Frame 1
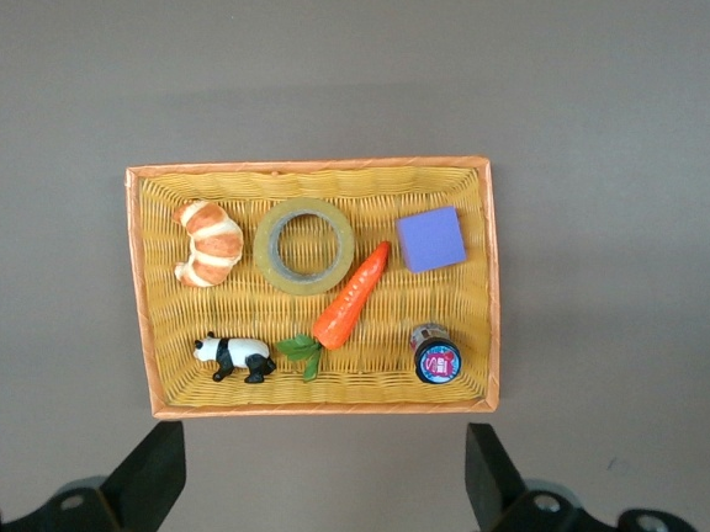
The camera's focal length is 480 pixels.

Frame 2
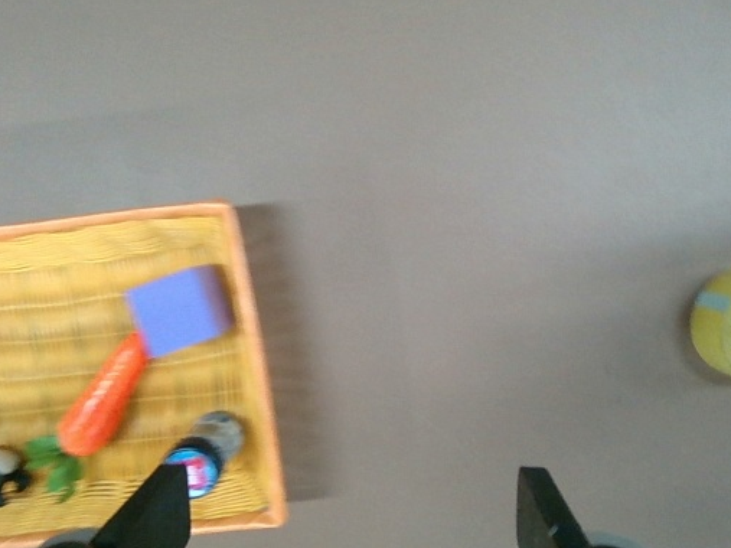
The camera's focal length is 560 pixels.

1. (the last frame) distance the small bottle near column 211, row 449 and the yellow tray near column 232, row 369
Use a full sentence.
The distance of the small bottle near column 211, row 449 from the yellow tray near column 232, row 369 is about 8.5 cm.
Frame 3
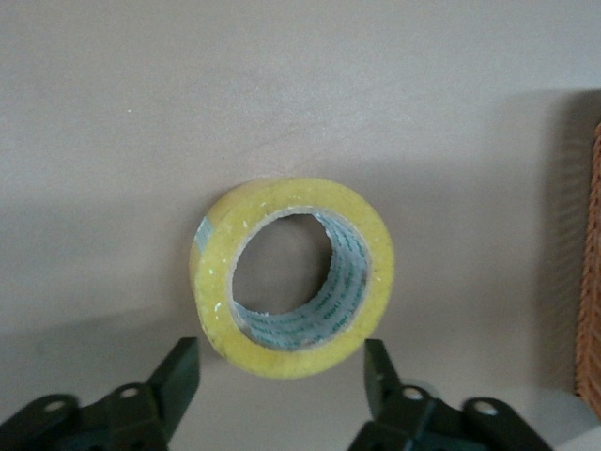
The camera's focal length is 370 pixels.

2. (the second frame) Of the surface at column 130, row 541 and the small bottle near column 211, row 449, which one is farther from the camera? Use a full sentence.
Of the two, the small bottle near column 211, row 449 and the surface at column 130, row 541, the farther is the small bottle near column 211, row 449.
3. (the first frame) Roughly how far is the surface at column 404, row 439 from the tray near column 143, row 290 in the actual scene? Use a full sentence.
The distance separating the surface at column 404, row 439 and the tray near column 143, row 290 is roughly 36.4 cm.
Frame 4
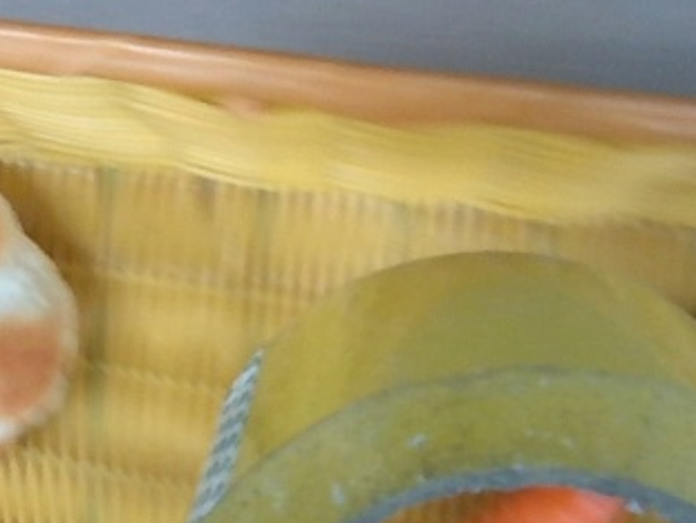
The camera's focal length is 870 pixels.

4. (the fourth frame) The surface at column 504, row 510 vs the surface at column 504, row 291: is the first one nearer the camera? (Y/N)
N
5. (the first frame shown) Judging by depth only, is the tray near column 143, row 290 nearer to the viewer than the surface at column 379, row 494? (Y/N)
Y
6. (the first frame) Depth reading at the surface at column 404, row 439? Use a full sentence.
The depth of the surface at column 404, row 439 is 60.6 cm.
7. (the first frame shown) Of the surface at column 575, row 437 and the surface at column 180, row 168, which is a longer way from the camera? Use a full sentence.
Comparing the surface at column 180, row 168 and the surface at column 575, row 437, the more distant object is the surface at column 575, row 437.
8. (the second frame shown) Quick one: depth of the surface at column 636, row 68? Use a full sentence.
The surface at column 636, row 68 appears at a camera distance of 49.7 cm.
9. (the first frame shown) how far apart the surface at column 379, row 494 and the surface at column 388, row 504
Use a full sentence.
distance from the surface at column 379, row 494 to the surface at column 388, row 504 is roughly 1.9 cm
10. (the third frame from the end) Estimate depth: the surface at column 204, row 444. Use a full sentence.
The distance between the lens and the surface at column 204, row 444 is 46.0 cm.
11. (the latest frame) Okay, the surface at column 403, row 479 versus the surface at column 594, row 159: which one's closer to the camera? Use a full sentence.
Between the surface at column 403, row 479 and the surface at column 594, row 159, the one closer to the camera is the surface at column 403, row 479.
